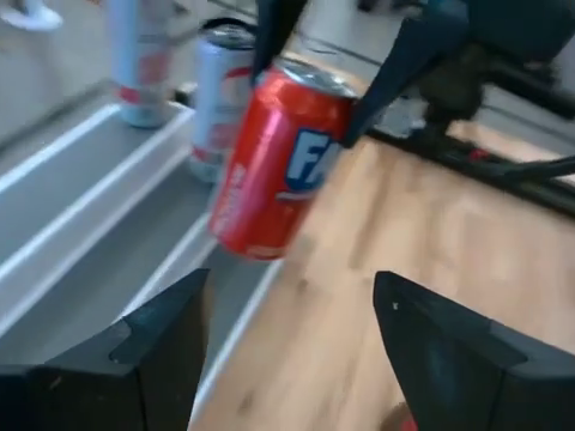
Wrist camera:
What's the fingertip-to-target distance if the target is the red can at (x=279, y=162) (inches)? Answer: roughly 4.7 inches
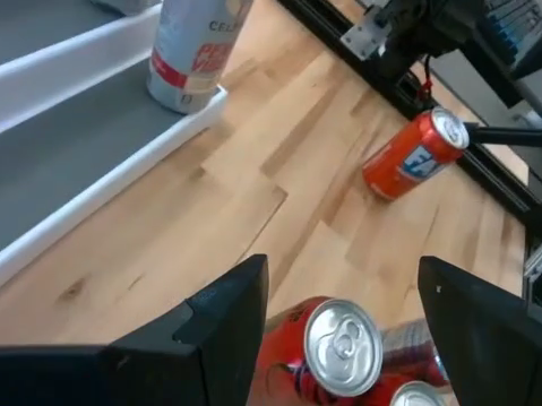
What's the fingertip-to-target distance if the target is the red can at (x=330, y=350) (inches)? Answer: roughly 4.5 inches
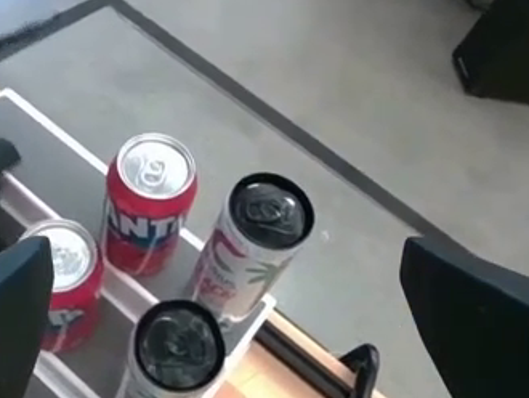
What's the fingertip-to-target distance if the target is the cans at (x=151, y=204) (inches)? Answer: roughly 9.7 inches
